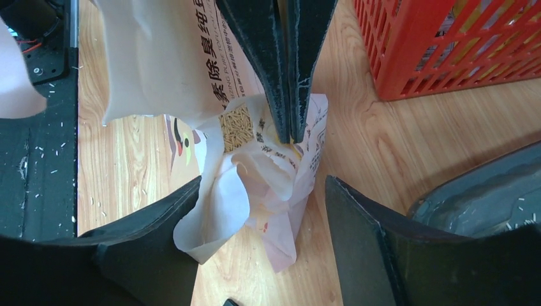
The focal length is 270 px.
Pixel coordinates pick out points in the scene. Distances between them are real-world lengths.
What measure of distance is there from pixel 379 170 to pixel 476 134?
0.108m

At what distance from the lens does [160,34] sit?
86mm

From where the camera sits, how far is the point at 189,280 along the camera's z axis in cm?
11.3

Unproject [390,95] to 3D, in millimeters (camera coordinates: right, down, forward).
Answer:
(129, -59, 287)

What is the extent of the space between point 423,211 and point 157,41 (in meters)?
0.214

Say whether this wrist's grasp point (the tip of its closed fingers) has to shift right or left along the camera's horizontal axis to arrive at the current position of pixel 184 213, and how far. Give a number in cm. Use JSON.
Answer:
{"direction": "left", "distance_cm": 2.6}

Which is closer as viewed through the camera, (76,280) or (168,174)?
(76,280)

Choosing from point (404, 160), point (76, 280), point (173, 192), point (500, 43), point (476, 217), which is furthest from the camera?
point (404, 160)

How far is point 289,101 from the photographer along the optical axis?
0.108 meters

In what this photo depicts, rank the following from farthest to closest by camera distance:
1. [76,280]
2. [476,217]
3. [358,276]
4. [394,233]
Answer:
[476,217] > [358,276] > [394,233] > [76,280]

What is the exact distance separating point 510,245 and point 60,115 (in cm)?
45.9

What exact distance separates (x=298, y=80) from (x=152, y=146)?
280mm

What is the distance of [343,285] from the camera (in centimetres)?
11.5

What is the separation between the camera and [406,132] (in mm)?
295

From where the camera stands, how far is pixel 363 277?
0.295 feet

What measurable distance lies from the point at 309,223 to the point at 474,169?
149mm

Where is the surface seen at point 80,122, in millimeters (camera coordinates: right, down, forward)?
(-249, -38, 360)

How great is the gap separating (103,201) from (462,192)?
1.183ft

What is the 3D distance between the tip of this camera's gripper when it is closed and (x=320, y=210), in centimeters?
15.2

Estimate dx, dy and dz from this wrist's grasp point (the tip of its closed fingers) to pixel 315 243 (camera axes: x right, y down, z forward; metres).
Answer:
(0.053, 0.074, 0.123)

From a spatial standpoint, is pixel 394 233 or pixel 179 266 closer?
pixel 394 233

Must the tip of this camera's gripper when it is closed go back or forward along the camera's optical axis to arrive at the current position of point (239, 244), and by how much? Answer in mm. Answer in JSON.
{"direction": "forward", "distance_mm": 133}

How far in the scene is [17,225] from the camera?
0.320 meters

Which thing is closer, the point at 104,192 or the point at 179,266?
the point at 179,266

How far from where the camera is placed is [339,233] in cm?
11.8

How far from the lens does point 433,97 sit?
303 mm

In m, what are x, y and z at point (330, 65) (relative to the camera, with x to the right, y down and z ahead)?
(0.077, -0.105, 0.334)
